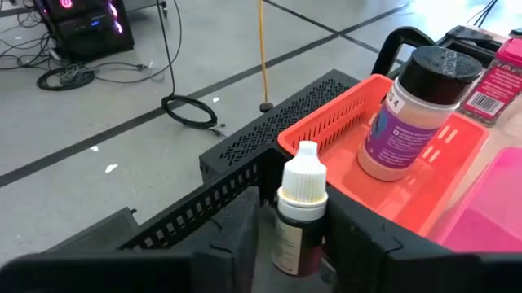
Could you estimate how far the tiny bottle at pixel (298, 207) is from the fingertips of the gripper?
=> 20 mm.
